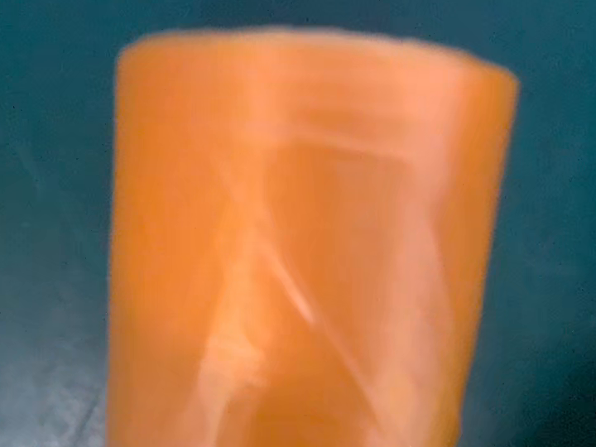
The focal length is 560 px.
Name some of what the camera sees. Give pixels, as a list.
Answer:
- orange roll [292,354]

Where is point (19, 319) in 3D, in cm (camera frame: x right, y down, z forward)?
(-4.8, 1.5, 8.9)

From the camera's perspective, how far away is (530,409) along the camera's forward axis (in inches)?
3.85

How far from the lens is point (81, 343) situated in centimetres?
9.0

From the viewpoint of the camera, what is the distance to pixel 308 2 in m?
0.09

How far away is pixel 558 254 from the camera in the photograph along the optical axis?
0.312 feet

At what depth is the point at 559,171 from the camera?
9.4 cm

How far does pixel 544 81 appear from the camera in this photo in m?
0.09

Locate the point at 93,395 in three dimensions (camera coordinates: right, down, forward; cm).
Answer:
(-3.6, 2.8, 9.1)

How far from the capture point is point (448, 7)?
8.9 cm

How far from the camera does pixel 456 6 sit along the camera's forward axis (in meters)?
0.09

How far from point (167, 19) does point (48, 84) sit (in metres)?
0.02
